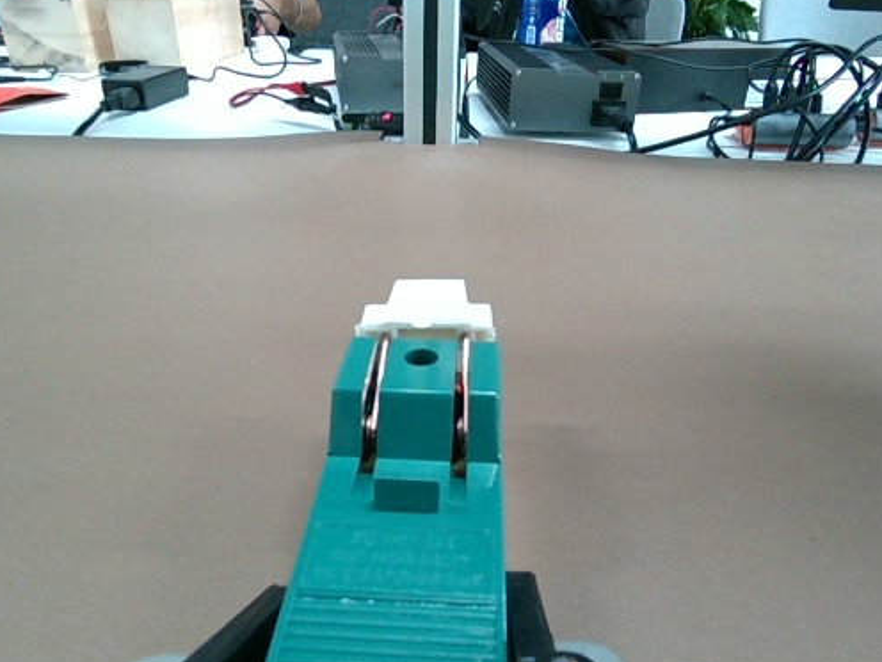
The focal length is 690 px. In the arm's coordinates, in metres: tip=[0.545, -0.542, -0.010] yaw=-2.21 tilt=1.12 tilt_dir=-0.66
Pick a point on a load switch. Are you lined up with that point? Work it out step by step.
Load switch: at (402, 559)
Spot straight below the gripper: (398, 611)
Offset right in the picture ≈ 0.002 m
Offset up in the picture ≈ -0.012 m, ignoring height (the point only appears above the landing spot because of the viewpoint)
Picture right, in the arm's axes = (cos(yaw), sin(yaw)) = (cos(-2.21), sin(-2.21)) = (-0.597, -0.803)
Picture up, in the arm's axes = (-sin(yaw), cos(yaw)) = (0.803, -0.597)
Move = offset right · picture right + offset up · picture up = 0.002 · (-0.597, -0.803) + (-0.012) · (0.803, -0.597) = (-0.011, 0.006) m
New position = tip + move = (0.545, -0.542) + (-0.011, 0.006) = (0.534, -0.536) m
Length of the move = √((-0.011)² + 0.006²) = 0.013 m
Lined up (within 0.02 m)? 0.013 < 0.02, so yes
